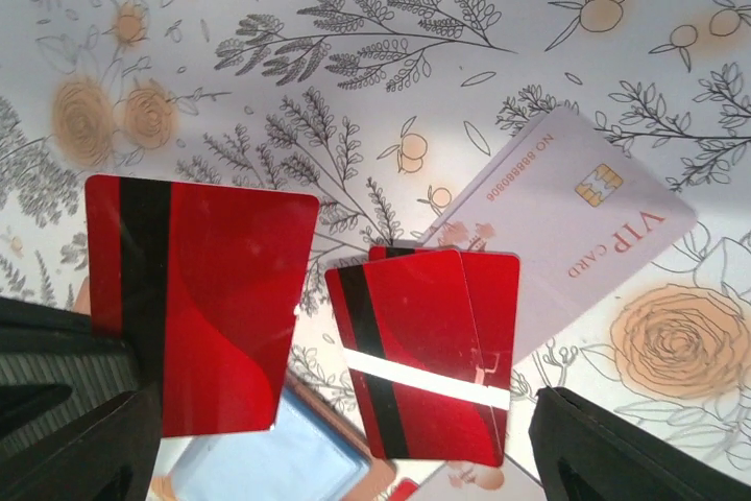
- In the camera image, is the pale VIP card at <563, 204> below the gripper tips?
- no
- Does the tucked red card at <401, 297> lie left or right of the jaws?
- right
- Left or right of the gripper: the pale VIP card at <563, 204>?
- right
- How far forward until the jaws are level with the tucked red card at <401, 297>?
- 7.5 cm
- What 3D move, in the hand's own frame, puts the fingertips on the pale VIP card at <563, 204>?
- right 6.8 cm; up 2.5 cm; forward 6.6 cm
